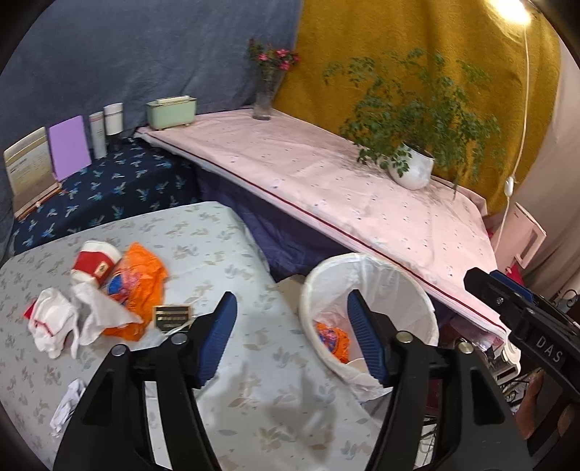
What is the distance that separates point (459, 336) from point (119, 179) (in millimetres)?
1138

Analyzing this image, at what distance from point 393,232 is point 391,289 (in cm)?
12.3

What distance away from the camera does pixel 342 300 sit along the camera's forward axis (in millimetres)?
469

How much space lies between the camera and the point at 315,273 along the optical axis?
0.355 meters

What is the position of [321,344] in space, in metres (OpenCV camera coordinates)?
(0.040, 0.140, 0.262)

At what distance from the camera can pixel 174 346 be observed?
6.6 centimetres

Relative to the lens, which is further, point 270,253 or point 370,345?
point 270,253

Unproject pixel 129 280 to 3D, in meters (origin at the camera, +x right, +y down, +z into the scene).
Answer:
(-0.233, 0.066, 0.257)

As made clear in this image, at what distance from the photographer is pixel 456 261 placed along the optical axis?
16.88 inches

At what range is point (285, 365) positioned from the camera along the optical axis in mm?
243

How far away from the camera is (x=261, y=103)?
0.961m

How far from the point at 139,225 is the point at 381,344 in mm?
450

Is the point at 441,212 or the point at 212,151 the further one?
the point at 441,212

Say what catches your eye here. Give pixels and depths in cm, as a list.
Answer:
- large orange plastic bag [140,286]: 25.9 cm
- pale floral-print tablecloth [232,254]: 36.9 cm

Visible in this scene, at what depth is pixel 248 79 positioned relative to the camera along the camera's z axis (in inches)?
38.05

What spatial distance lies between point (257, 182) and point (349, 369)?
418 mm

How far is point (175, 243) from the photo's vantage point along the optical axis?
0.358 metres

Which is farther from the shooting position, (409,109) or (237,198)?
(237,198)
